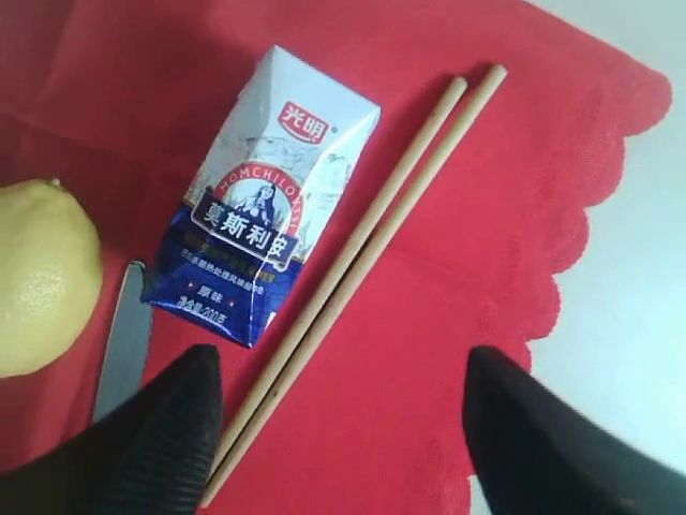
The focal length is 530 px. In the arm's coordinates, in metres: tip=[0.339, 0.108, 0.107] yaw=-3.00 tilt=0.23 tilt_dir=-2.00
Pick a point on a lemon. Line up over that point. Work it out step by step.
Lemon: pixel (50, 260)
Going straight down, the gripper lands at: (307, 268)
Offset right in the image ≈ -0.091 m
Offset up in the image ≈ 0.012 m
Image right, in the arm's axes = (cos(yaw), sin(yaw)) = (cos(-3.00), sin(-3.00)) = (-0.990, -0.141)
Image up, in the arm's axes = (-sin(yaw), cos(yaw)) = (0.141, -0.990)
Move = offset right · image right + offset up · image up = -0.091 · (-0.990, -0.141) + 0.012 · (0.141, -0.990) = (0.092, 0.001) m
Target = tip + move = (0.339, 0.108) + (0.092, 0.001) = (0.431, 0.109) m
Distance to move = √(0.092² + 0.001²) = 0.092 m
Lined up before moving (within 0.02 m)? 0.092 ≥ 0.02, so no
